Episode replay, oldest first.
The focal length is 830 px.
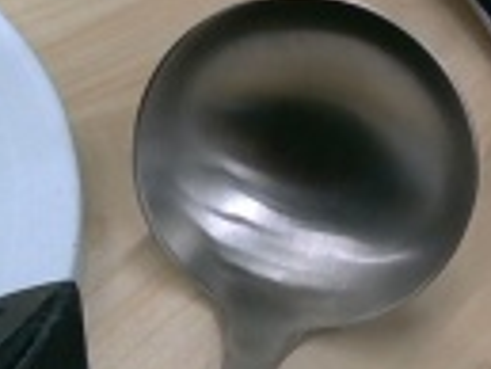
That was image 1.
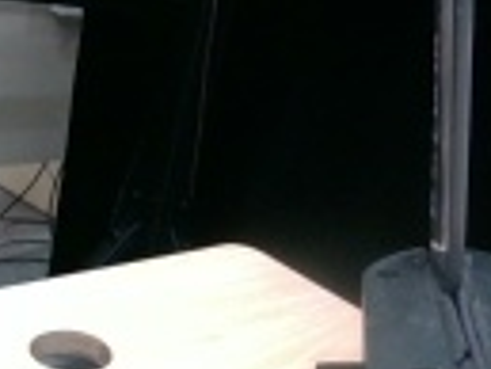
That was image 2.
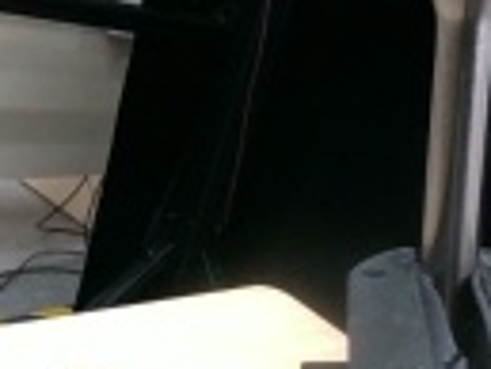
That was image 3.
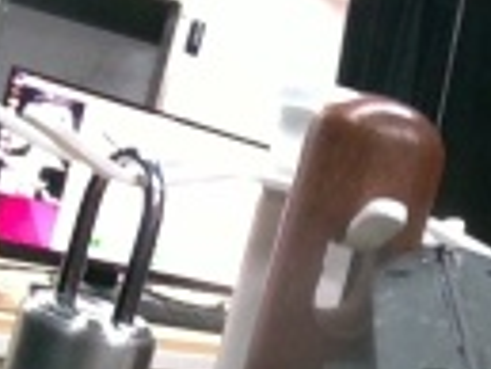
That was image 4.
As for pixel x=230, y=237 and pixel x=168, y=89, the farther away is pixel x=168, y=89.
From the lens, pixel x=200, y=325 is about 68.3 in away.
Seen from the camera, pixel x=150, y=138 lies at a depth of 70.6 in.
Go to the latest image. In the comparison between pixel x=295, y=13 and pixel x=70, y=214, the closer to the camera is pixel x=70, y=214.
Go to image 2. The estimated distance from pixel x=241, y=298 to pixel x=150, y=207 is 37.3 in.
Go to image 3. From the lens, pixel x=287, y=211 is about 63.6 in away.
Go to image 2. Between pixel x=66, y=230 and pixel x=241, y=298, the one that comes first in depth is pixel x=241, y=298.
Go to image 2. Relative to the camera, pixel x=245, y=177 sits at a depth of 64.5 in.
